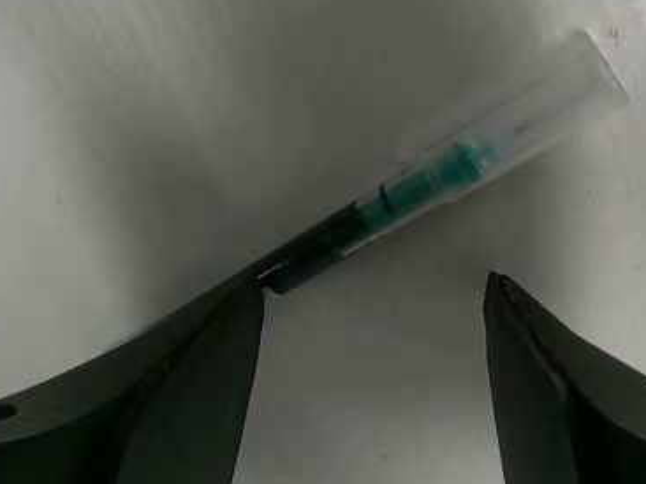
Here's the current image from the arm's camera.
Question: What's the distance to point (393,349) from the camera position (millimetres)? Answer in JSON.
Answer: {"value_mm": 164}

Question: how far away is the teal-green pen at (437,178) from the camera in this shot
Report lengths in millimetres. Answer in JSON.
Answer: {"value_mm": 138}

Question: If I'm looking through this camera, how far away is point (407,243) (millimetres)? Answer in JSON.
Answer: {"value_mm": 149}

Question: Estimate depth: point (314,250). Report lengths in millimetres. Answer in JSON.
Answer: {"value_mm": 153}

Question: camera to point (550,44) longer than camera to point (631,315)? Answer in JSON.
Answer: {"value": false}

